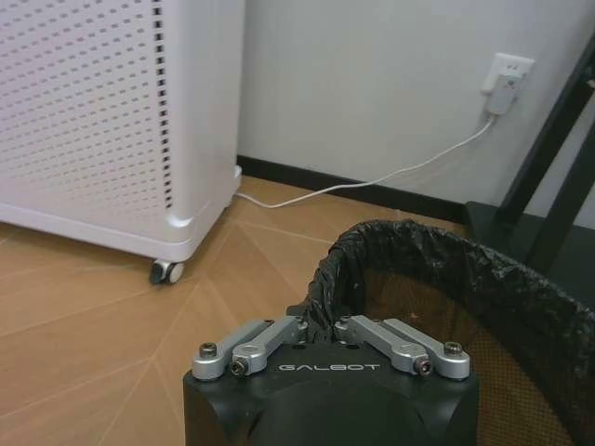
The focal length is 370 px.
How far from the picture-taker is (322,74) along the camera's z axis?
894mm

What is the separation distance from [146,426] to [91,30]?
514mm

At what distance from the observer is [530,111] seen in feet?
2.774

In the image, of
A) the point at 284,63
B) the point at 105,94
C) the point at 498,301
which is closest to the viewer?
the point at 498,301

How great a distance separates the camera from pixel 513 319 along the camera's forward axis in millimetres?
254

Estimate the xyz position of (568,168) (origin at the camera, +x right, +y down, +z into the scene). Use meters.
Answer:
(0.671, -0.148, 0.896)

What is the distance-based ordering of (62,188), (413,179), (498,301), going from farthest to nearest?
(413,179) → (62,188) → (498,301)

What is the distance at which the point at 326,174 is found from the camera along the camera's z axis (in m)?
1.036

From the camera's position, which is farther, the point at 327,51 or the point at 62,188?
the point at 327,51

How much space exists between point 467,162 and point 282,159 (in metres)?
0.492

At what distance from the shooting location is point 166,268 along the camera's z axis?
653mm

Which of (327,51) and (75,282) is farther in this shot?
(327,51)

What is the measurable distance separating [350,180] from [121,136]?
640 mm

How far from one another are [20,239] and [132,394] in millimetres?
442

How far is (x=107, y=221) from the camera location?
0.627 meters

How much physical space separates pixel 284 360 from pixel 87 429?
45.4 centimetres

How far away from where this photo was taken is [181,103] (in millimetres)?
508

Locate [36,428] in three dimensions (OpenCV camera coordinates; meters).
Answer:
(-0.326, 0.251, 0.455)

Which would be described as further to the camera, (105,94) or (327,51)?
(327,51)

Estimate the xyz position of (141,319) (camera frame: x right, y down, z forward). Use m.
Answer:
(-0.262, 0.153, 0.614)

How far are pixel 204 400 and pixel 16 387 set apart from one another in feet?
1.725

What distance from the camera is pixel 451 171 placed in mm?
960

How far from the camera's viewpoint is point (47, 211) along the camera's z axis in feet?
2.107
